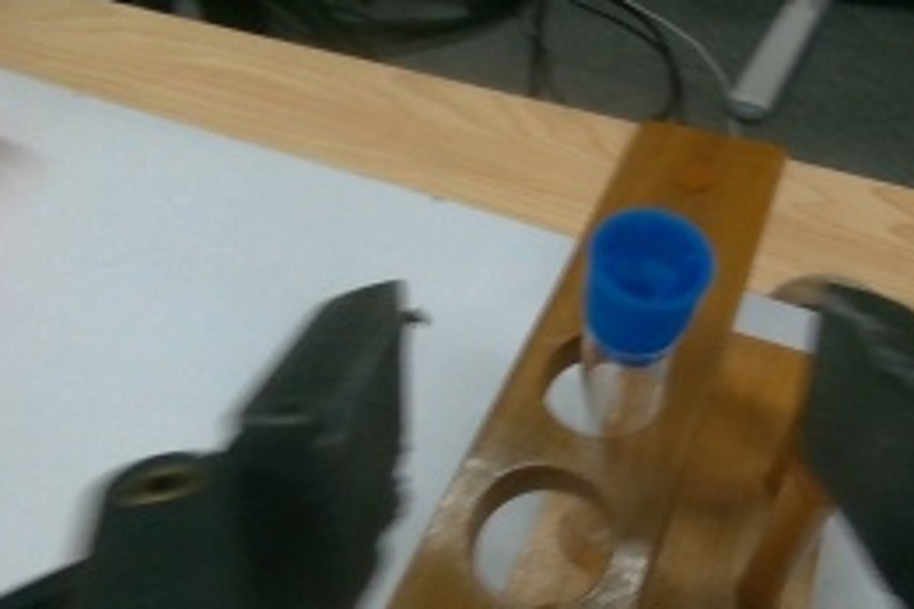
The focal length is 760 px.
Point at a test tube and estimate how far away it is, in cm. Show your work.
Location: (649, 250)
Edge pixels: (587, 319), (685, 327)
Size in the image = sqrt((685 - 587)^2 + (327 - 319)^2) = 98 px
Actual size: about 1.3 cm
Depth = focal length * actual size / size in the image = 760 * 1.3 / 98 = 10.1 cm
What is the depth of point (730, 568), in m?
0.18
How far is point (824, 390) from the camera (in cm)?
9.3
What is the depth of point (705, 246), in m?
0.10
